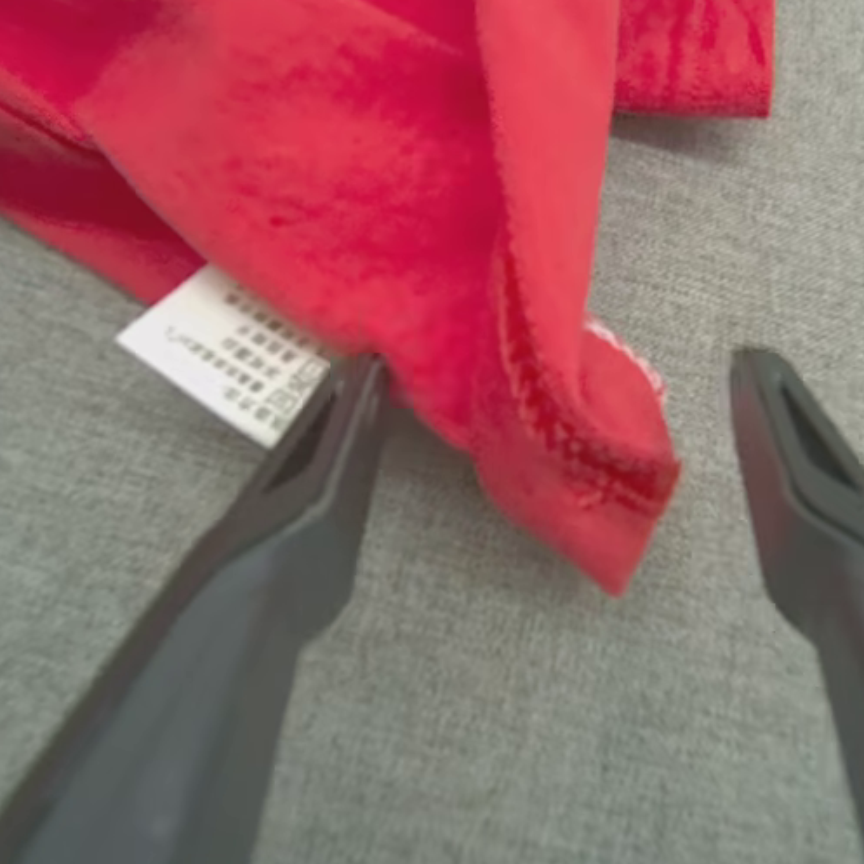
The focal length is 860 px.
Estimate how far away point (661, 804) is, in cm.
10.8
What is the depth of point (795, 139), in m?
0.168
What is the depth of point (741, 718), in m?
0.114
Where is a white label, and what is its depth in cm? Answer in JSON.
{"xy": [228, 355], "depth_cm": 10.6}
